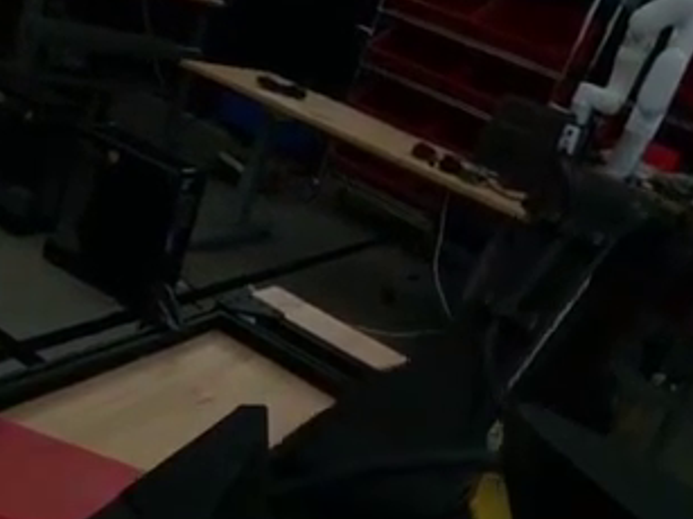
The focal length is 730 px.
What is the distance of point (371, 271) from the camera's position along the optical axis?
12.015ft

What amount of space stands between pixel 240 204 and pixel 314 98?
64.5 centimetres

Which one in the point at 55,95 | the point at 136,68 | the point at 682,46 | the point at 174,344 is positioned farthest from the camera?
the point at 136,68

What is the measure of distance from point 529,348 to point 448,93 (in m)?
3.812

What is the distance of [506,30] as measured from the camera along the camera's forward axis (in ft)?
12.790

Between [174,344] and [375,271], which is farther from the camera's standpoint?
[375,271]

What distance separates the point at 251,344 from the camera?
80.8 cm

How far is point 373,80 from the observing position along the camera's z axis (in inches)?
165.34

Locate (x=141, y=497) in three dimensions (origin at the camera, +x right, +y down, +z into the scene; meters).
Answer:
(-0.021, 0.024, 0.073)

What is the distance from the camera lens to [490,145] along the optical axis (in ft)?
10.525

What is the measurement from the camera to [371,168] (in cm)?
416.8

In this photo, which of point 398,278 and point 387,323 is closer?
point 387,323

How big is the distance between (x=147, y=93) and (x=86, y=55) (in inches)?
18.65

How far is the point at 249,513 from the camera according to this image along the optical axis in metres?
0.086

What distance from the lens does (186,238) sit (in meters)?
2.683

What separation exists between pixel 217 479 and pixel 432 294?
358.8 centimetres

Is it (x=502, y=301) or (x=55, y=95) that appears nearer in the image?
(x=502, y=301)

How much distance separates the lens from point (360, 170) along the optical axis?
420.8cm

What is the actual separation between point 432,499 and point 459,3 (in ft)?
13.285

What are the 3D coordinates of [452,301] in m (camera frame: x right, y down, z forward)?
(0.475, 0.192, 3.303)

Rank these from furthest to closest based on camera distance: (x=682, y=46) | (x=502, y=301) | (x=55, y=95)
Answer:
1. (x=55, y=95)
2. (x=682, y=46)
3. (x=502, y=301)

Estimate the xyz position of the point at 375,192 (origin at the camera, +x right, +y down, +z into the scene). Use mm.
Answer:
(163, -371, 4194)

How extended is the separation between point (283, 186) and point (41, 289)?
82.70 inches
